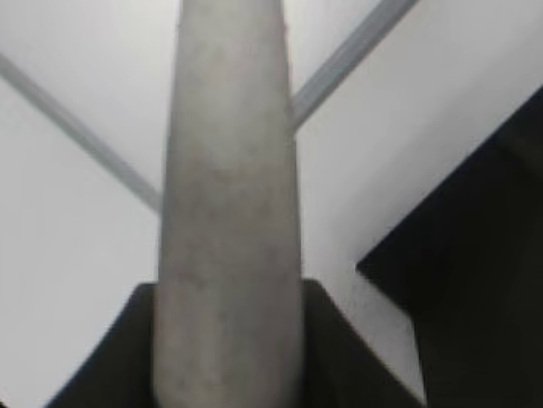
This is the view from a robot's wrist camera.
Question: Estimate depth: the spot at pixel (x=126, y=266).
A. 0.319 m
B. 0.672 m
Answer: A

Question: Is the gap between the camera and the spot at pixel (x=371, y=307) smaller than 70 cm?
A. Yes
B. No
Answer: A

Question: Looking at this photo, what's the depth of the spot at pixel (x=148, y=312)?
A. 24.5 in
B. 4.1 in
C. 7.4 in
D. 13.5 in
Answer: B

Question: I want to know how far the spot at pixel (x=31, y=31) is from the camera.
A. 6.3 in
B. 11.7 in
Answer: B

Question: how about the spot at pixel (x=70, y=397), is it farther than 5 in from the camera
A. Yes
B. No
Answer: B

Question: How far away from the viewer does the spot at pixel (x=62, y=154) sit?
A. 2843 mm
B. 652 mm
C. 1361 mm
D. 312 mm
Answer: D

